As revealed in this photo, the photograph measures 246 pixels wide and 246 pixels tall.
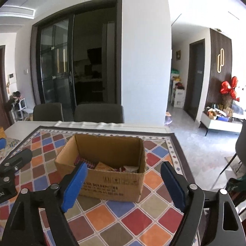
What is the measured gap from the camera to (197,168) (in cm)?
123.4

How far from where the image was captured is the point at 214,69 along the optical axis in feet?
5.313

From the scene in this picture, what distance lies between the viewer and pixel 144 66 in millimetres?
1243

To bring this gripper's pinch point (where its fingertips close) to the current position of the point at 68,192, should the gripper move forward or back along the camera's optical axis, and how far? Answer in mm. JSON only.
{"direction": "back", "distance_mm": 58}

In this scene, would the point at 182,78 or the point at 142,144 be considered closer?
the point at 142,144

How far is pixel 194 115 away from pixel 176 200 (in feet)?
10.177

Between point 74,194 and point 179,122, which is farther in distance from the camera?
point 179,122

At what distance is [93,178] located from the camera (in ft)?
0.800

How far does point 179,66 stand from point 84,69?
9.940ft

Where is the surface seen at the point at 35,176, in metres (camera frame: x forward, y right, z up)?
(0.340, -0.363, -0.214)

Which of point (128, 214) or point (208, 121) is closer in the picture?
point (128, 214)

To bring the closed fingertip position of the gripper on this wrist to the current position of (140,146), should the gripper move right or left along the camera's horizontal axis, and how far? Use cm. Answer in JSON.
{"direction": "right", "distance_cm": 5.2}

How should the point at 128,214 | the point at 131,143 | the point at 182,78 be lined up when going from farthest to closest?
the point at 182,78 > the point at 131,143 > the point at 128,214

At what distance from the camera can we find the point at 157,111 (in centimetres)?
147.6

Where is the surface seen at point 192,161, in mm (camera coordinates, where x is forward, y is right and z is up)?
(1355, 980, -524)

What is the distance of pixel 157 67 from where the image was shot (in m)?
1.229

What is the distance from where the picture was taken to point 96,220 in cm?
23.4

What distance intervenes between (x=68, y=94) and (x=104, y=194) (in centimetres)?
167.3

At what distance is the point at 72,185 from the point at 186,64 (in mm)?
3790

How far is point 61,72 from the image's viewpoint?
1469 millimetres

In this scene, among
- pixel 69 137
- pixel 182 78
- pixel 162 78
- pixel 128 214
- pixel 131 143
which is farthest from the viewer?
pixel 182 78

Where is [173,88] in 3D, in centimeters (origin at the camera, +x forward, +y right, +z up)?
(338.2, 159.6, 111.1)

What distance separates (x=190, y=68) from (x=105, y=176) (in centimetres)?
349.5

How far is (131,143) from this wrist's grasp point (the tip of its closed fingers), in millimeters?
233

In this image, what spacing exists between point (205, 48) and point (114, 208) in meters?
2.953

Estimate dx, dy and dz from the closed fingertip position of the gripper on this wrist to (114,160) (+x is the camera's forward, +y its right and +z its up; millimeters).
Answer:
(268, -33, -86)

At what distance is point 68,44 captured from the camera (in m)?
1.238
